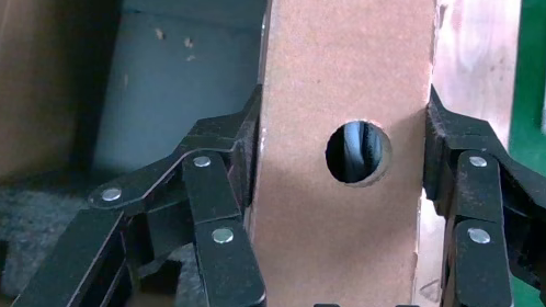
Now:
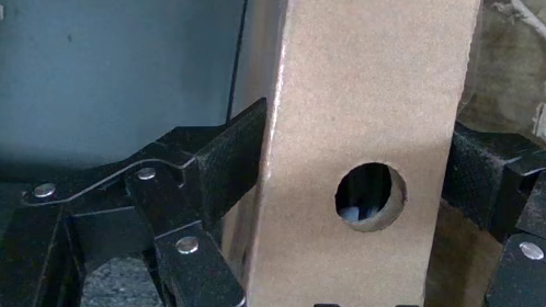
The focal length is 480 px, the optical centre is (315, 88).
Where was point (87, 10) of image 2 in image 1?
[176, 78]
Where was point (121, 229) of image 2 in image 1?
on the gripper
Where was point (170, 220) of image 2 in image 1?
on the gripper
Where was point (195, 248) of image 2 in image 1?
on the gripper
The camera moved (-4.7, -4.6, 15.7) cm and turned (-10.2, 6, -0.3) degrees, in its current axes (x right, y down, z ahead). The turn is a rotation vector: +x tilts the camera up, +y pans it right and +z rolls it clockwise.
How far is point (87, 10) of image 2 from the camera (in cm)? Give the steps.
Match in image 1: (176, 78)
Lens distortion: small
Corrected for the turn = (176, 78) rotated by (10.2, -6, 0.3) degrees = (116, -12)
Disparity in x = 116 - 87 = 29 px
Pixels from centre = 116 - 315 = -199 px
Depth = (focal length * move right - pixels from centre * move ahead) / disparity = (480 * (-4.7) - (-199) * 15.7) / 29 = (-2256 - (-3124.3)) / 29 = 868.3 / 29 = 29.9 cm
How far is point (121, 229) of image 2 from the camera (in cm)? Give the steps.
Match in image 1: it moves with the camera, so can't triangulate
Depth by eye ~ 9.8 cm
